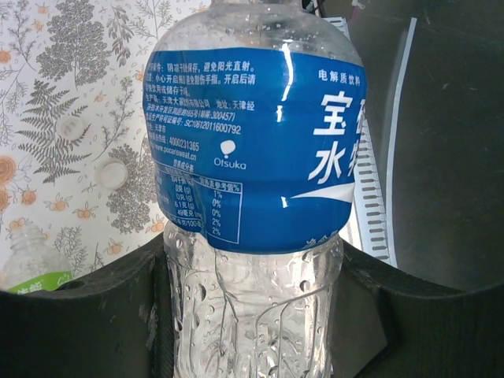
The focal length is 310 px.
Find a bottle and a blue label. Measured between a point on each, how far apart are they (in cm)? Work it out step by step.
Bottle: pixel (254, 83), depth ≈ 6.1 cm
Blue label: pixel (254, 129), depth ≈ 6.4 cm
Gap across the image ≈ 0.9 cm
Depth gap = 6.4 − 6.1 = 0.3 cm
Straight-line distance = √(gap across the image² + depth gap²) = √(0.9² + 0.3²) = 0.9 cm
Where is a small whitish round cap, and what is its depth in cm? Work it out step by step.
Position in the image: (111, 173)
Opposite edges: (101, 184), (123, 162)
Apparent size = √((123 − 101)² + (184 − 162)²) = 31 px
Actual size ≈ 4.1 cm
Depth = focal length × actual size / apparent size = 310 × 4.1 / 31 = 41.0 cm
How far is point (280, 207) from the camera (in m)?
0.069
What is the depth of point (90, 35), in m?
0.456
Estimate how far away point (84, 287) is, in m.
0.070
